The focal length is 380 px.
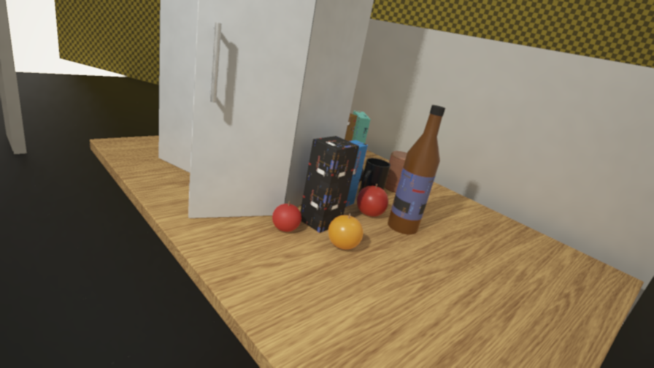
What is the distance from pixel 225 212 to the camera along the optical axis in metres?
0.812

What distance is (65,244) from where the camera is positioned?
1.630 meters

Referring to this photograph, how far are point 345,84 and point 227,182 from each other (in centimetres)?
37.6

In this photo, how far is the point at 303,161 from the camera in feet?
2.874

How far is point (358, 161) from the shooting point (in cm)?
93.5

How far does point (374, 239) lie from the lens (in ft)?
2.799

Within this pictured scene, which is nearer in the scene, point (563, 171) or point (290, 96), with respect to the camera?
point (290, 96)

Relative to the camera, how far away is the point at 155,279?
1.535 metres

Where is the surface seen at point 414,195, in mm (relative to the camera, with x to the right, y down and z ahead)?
(200, 26, 861)

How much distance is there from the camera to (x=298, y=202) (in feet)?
3.052

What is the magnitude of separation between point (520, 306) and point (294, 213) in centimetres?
47.3

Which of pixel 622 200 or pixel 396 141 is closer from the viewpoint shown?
pixel 622 200

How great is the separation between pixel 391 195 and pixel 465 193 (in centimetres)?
32.5

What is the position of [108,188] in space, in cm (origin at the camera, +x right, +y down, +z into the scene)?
(-123.1, 2.3, 213.3)

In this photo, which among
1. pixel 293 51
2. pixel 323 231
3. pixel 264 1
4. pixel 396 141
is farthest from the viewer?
pixel 396 141

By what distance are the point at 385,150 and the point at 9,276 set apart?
149.3 cm

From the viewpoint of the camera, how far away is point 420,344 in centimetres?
58.4
